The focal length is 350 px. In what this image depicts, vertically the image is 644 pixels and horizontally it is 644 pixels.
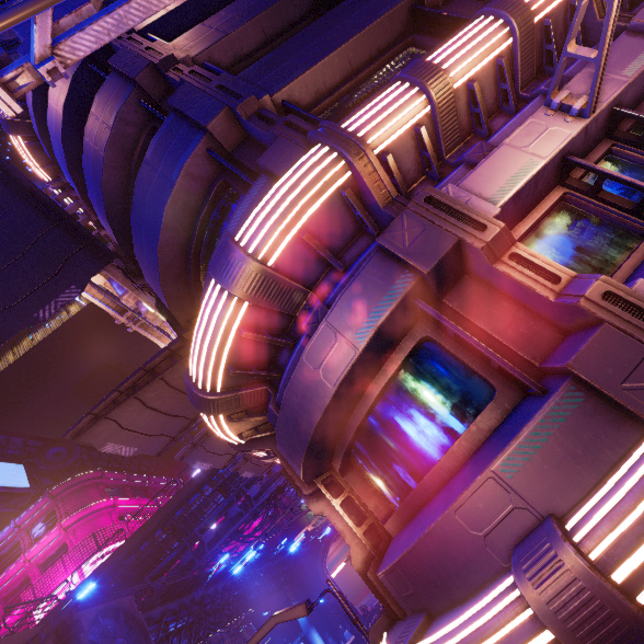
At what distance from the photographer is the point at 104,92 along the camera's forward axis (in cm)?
803

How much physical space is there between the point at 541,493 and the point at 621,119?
5.54 meters

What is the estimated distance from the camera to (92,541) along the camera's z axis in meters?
40.4

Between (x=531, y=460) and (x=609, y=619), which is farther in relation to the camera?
(x=531, y=460)

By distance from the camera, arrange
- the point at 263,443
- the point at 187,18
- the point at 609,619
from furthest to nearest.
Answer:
the point at 187,18
the point at 263,443
the point at 609,619

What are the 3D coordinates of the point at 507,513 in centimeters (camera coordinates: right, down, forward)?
(168, 173, 316)

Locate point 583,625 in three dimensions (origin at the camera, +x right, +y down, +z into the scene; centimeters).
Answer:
(180, 209, 240)

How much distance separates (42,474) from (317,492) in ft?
212

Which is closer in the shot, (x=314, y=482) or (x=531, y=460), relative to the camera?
(x=531, y=460)

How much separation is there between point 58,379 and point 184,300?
84.1 meters

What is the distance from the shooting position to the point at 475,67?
16.4 ft

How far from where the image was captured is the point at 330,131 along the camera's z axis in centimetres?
469

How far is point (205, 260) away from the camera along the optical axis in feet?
23.2

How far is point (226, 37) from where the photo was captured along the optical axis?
317 inches

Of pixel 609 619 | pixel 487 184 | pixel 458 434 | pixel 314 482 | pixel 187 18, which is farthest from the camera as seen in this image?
pixel 187 18

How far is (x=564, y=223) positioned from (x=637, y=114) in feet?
5.64

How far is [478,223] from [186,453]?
1384cm

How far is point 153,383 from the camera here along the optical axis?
10.3m

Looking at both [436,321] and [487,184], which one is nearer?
[436,321]

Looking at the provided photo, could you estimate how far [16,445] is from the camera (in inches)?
1947

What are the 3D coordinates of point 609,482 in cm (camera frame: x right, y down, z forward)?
(222, 124, 268)

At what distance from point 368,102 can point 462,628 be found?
690cm

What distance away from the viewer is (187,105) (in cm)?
631
